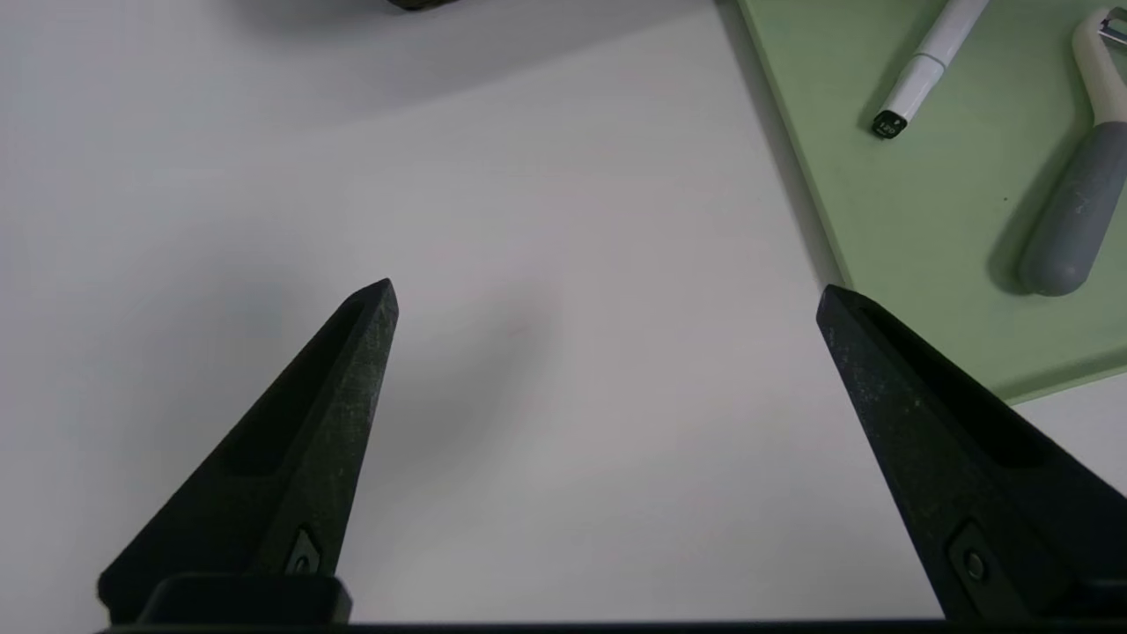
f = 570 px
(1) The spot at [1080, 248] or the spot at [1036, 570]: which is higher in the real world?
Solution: the spot at [1036, 570]
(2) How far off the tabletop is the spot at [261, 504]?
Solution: 190 millimetres
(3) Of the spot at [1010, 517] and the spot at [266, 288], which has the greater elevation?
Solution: the spot at [1010, 517]
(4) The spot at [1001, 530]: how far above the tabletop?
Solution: 183 millimetres
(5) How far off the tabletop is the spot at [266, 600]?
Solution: 200 millimetres
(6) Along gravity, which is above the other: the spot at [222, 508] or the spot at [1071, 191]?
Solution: the spot at [222, 508]
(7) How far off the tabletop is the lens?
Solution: 260 millimetres
